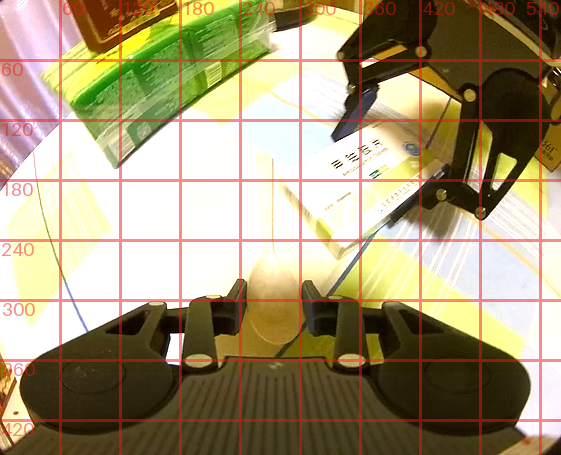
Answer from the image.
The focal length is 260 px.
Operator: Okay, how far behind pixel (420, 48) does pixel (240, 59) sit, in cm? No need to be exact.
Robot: 14 cm
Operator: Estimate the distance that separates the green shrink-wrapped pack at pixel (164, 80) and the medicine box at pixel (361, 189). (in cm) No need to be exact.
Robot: 19 cm
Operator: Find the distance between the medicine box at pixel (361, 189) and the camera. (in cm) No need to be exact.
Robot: 16 cm
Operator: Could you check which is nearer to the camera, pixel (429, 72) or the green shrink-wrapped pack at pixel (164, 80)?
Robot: the green shrink-wrapped pack at pixel (164, 80)
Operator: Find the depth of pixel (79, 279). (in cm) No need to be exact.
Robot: 16 cm
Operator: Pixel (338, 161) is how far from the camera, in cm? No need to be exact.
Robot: 17 cm
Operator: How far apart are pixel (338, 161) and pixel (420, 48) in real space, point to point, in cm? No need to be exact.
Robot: 10 cm
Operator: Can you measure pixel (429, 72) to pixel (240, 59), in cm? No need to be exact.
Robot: 24 cm
